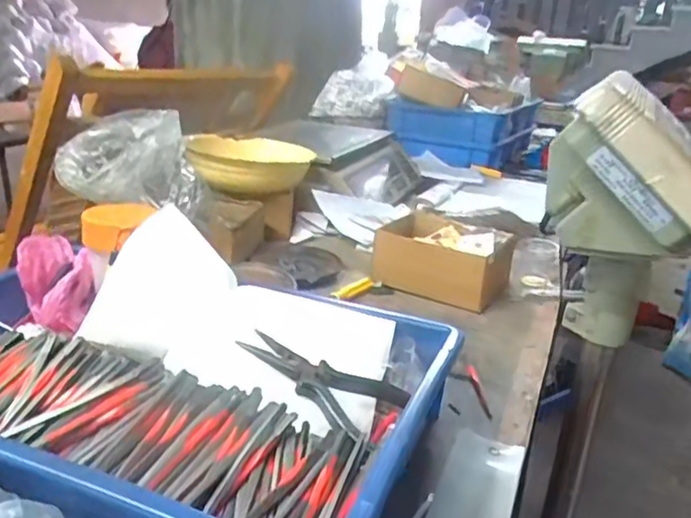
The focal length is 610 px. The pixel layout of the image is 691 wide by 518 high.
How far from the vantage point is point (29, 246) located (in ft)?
1.817

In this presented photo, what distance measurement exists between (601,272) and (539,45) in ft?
6.270

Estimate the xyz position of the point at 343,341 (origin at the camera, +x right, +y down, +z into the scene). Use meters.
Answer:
(-0.002, 0.071, 0.524)

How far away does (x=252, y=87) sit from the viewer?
111.4 cm

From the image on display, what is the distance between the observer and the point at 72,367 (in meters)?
0.436

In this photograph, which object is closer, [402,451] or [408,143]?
[402,451]

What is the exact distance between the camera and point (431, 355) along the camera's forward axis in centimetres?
51.2

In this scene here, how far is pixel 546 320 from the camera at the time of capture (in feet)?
2.253

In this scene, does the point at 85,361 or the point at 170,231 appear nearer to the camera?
the point at 85,361

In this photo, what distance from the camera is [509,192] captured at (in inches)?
46.68

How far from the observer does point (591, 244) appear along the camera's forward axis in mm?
530

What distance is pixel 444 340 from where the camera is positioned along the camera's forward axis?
0.516m

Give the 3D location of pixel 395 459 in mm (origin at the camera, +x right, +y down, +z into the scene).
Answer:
(29, 118, 356)

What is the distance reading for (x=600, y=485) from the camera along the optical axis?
137.2 centimetres

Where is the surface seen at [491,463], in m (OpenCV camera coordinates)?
(0.111, 0.156, 0.464)

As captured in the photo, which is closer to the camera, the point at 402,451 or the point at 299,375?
the point at 402,451

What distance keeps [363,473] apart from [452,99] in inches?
48.02

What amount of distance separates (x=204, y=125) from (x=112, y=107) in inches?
6.73

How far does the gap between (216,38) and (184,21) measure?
102 mm

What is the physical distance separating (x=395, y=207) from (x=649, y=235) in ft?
1.934

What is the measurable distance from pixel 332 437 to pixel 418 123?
1.063m

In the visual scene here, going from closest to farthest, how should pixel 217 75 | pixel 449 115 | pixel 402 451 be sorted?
pixel 402 451 < pixel 217 75 < pixel 449 115

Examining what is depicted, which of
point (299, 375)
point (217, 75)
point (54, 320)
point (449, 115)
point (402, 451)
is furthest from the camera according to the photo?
point (449, 115)
